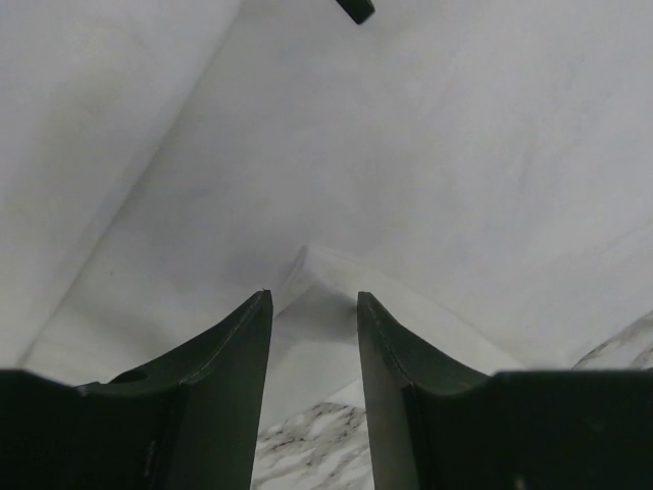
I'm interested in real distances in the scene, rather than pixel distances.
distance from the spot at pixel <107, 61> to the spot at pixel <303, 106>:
0.06 meters
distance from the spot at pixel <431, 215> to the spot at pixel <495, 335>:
0.08 meters
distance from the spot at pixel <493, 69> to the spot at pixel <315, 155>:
0.06 meters
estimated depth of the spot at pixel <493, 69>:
0.13 meters
